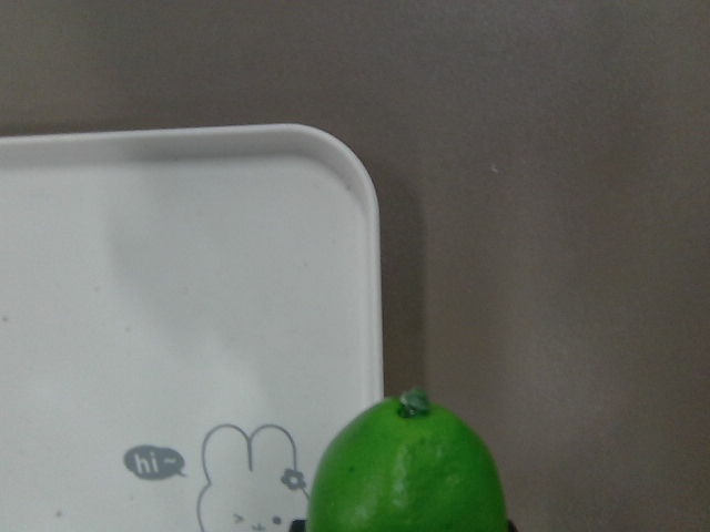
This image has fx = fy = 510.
Operator: what depth is the spot at 426,265 at
Options: 20.4 cm | 13.3 cm
Robot: 20.4 cm
Operator: Looking at this photo, what's the depth of the spot at 693,200?
Options: 9.5 cm | 18.9 cm | 4.8 cm
Robot: 18.9 cm
Operator: From the spot at 693,200, how far is the spot at 406,287?
Options: 6.0 cm | 11.1 cm
Robot: 11.1 cm
Operator: How far into the scene is the spot at 406,287, counting from the camera?
Options: 20.6 cm | 40.7 cm
Robot: 20.6 cm
Operator: Could you estimate how far the spot at 433,487 is from the camera?
Options: 11.4 cm | 6.8 cm
Robot: 11.4 cm
Operator: How far is the spot at 488,456 to the spot at 632,309?
Options: 21.0 cm | 10.3 cm
Robot: 10.3 cm
Operator: How far does the camera sit from the spot at 510,497?
Options: 21.0 cm | 59.1 cm | 99.0 cm | 35.2 cm
Robot: 21.0 cm
Operator: How far is the spot at 433,487 away from the spot at 426,265?
Options: 10.4 cm | 6.4 cm
Robot: 10.4 cm
